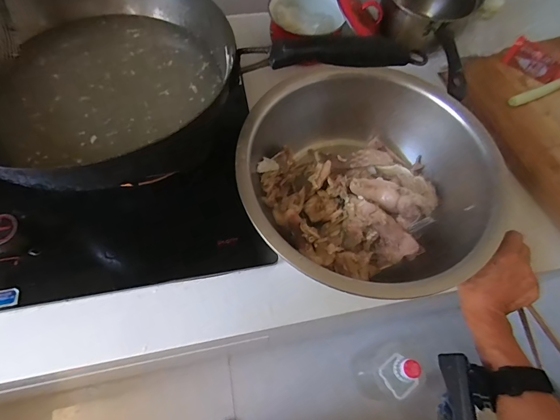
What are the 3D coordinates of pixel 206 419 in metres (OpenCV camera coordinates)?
(-0.250, 0.713, 1.135)

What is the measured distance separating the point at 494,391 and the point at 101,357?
437mm

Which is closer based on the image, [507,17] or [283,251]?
[283,251]

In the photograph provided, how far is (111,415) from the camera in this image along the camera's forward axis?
1.108 metres

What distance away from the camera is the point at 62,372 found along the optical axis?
1.252ft

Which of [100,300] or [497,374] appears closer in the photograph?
[497,374]

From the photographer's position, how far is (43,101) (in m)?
0.399

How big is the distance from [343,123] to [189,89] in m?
0.240

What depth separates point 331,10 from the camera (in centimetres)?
61.2

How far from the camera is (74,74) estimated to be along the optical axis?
42.0 cm

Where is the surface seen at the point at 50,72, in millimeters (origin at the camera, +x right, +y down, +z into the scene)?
(-289, -173, 420)

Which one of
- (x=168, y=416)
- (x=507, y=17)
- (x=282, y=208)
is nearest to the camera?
(x=282, y=208)

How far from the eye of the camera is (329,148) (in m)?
0.556

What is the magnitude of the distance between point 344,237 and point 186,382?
994 mm

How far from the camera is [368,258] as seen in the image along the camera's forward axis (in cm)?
41.7

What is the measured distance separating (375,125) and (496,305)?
294 mm

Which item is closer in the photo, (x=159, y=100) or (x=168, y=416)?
(x=159, y=100)

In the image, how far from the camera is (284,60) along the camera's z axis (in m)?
0.356

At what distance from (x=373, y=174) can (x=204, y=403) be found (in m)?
1.047

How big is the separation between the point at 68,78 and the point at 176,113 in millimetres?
149

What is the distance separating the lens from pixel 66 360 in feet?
1.257

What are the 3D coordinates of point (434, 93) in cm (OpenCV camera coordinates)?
(21.0, -15.9, 45.4)

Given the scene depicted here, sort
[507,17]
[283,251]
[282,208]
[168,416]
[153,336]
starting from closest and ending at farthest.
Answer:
[283,251]
[153,336]
[282,208]
[507,17]
[168,416]
